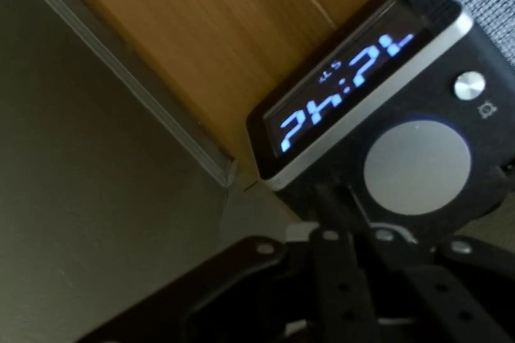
### the large round silver button how wide
In inches, please.
To grasp the large round silver button, the gripper must open about 1.5 inches.

### Give an estimate of the distance between the small silver knob @ [470, 85] and the clock @ [404, 99]. In inches, please.
From the small silver knob to the clock it is 0.9 inches.

